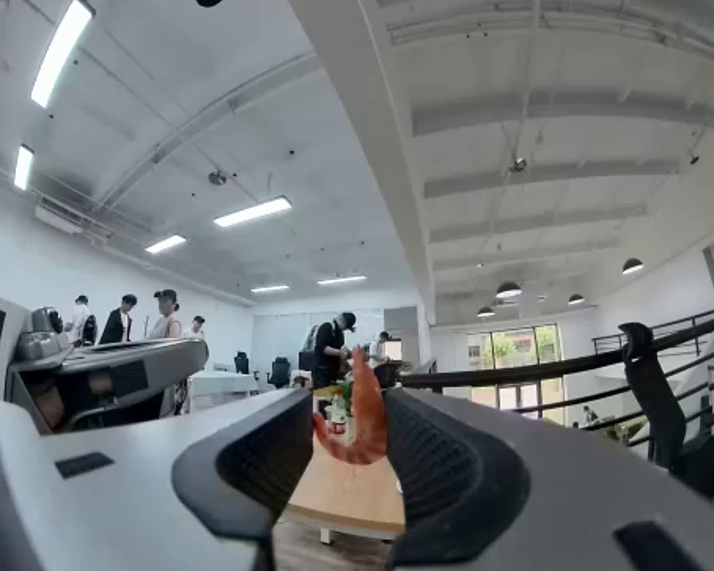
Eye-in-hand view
The camera's distance to pixel (x=346, y=491) comes out to 0.55 meters.
From where the picture was taken, pixel (x=167, y=255) is about 4.98 meters away.
The picture puts pixel (x=272, y=151) at a depth of 2.95 meters.
Of the two, pixel (x=469, y=183) and pixel (x=242, y=228), the farther is pixel (x=242, y=228).
The range from the camera to pixel (x=557, y=184) is 3.48 meters.
Along the camera's viewing axis, pixel (x=538, y=169) is 3.26 meters out.
